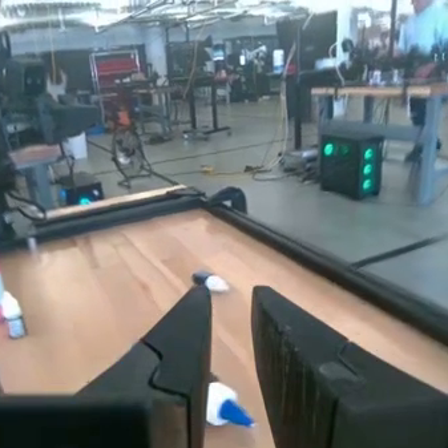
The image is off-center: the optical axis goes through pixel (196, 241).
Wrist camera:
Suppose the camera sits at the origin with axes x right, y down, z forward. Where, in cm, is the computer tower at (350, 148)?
(120.7, -70.5, 332.6)
